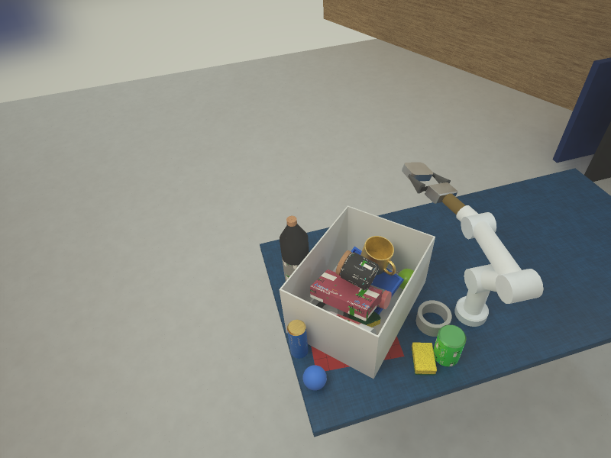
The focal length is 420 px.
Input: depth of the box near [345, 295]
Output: 4.0 ft
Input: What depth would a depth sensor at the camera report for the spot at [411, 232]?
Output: 4.3 ft
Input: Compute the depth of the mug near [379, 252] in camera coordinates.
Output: 4.5 ft
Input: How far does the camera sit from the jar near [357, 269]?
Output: 3.9 ft
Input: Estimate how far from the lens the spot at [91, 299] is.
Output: 8.6 ft
